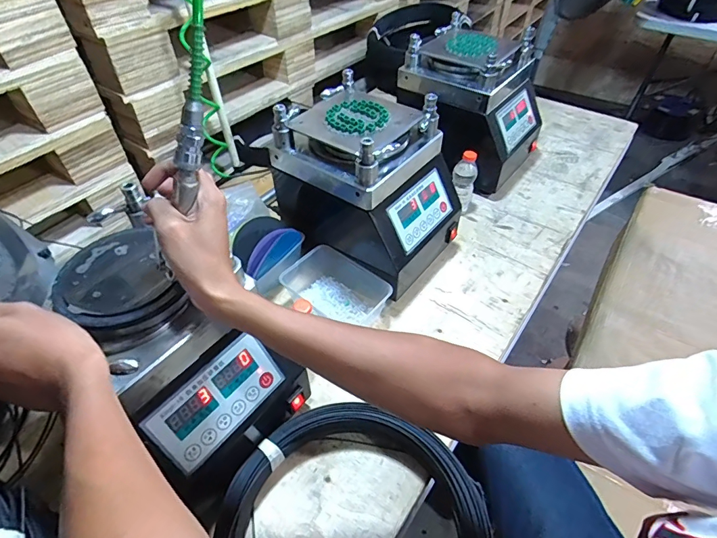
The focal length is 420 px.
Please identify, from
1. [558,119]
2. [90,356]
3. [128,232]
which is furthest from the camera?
[558,119]

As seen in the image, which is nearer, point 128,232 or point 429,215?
point 128,232

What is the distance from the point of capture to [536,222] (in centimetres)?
92.8

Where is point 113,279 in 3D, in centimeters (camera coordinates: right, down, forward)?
(-27.0, 1.1, 45.5)

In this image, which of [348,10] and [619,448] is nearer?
[619,448]

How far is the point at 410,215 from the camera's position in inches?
27.97

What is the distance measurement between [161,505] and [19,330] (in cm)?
19.6

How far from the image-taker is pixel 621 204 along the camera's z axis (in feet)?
7.358

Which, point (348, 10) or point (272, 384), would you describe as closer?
point (272, 384)

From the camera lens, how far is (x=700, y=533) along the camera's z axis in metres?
0.238

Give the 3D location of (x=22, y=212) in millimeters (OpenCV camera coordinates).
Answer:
(-688, -116, 846)

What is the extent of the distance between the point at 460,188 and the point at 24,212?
0.913 m

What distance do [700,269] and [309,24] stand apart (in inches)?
47.00

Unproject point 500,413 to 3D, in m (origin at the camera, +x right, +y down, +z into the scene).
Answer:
(0.115, 0.116, 0.337)

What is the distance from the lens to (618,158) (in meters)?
1.106

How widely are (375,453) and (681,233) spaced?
1.024 meters

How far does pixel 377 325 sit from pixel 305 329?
383mm

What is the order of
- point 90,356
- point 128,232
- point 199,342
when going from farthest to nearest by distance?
point 128,232, point 199,342, point 90,356

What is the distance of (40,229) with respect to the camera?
0.999 m

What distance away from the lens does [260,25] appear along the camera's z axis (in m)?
1.094

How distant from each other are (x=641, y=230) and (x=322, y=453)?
1.006 metres

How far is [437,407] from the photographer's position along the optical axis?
36.5 cm

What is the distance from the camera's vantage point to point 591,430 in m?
0.285
